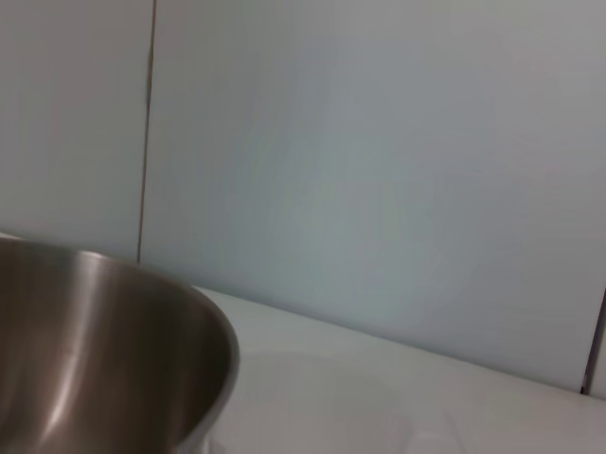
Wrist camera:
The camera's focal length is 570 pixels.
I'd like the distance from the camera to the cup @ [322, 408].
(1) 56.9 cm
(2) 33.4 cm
2

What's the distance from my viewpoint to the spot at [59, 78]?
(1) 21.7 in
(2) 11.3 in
1

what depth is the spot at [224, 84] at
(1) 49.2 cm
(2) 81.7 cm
1

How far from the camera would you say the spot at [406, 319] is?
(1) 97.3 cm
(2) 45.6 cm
2

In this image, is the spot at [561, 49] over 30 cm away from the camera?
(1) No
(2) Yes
2

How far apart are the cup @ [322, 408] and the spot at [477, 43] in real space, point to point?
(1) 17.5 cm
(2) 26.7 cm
2

